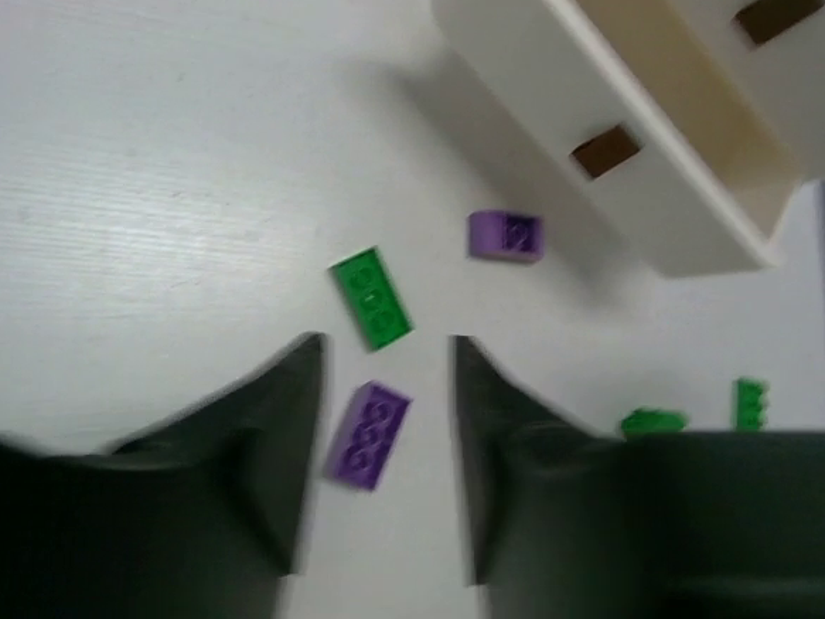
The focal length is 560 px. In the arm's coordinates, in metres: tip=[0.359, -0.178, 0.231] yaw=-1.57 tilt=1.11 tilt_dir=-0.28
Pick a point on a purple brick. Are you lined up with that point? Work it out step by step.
Purple brick: at (365, 438)
Spot straight below the gripper: (230, 358)
Gap right in the picture ≈ 0.082 m
Gap up in the picture ≈ -0.049 m
Picture right, in the arm's axes = (cos(yaw), sin(yaw)) = (cos(-1.57), sin(-1.57)) = (0.001, -1.000)
Picture up, in the arm's axes = (-sin(yaw), cos(yaw)) = (1.000, 0.001)
Move = gap right × picture right + gap up × picture up = 0.082 × (0.001, -1.000) + (-0.049) × (1.000, 0.001) = (-0.049, -0.082) m
Goal = tip + move = (0.359, -0.178) + (-0.049, -0.082) = (0.310, -0.260) m
Length of the move = √((-0.049)² + (-0.082)²) = 0.096 m
Lined up (within 0.02 m)? 0.096 ≥ 0.02, so no
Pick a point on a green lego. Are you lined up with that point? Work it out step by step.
Green lego: at (362, 278)
Spot straight below the gripper: (230, 358)
Gap right in the picture ≈ 0.082 m
Gap up in the picture ≈ 0.054 m
Picture right, in the arm's axes = (cos(yaw), sin(yaw)) = (cos(-1.57), sin(-1.57)) = (0.001, -1.000)
Picture up, in the arm's axes = (-sin(yaw), cos(yaw)) = (1.000, 0.001)
Move = gap right × picture right + gap up × picture up = 0.082 × (0.001, -1.000) + 0.054 × (1.000, 0.001) = (0.054, -0.082) m
Goal = tip + move = (0.359, -0.178) + (0.054, -0.082) = (0.413, -0.260) m
Length of the move = √(0.054² + (-0.082)²) = 0.098 m
Lined up (within 0.02 m)? 0.098 ≥ 0.02, so no
